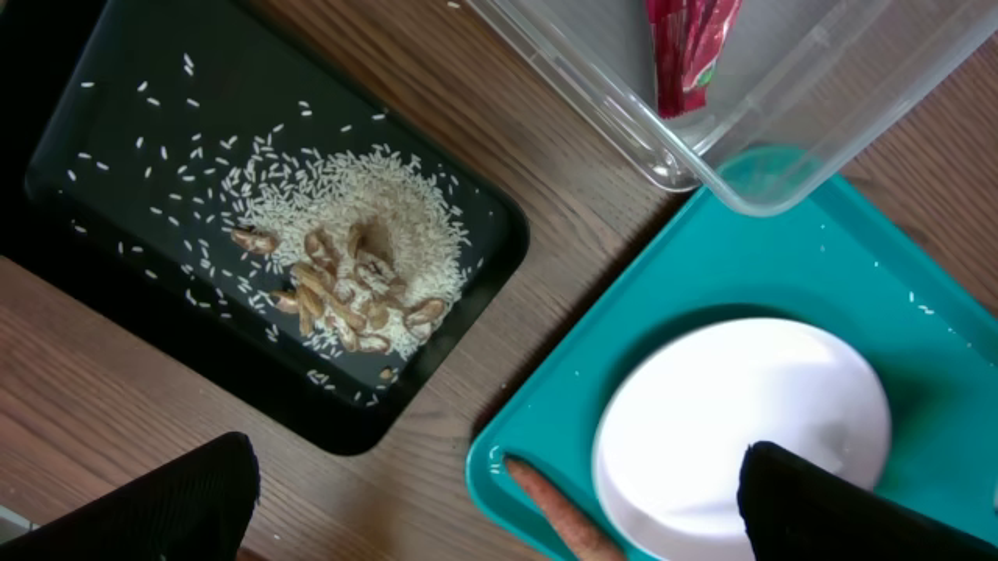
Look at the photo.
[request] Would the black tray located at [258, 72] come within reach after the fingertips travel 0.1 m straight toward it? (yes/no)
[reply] No.
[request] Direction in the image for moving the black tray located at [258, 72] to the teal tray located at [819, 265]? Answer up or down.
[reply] Down.
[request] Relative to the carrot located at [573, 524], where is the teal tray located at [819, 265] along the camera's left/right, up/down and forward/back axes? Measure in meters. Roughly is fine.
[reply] Right by 0.15 m; up by 0.17 m; back by 0.03 m.
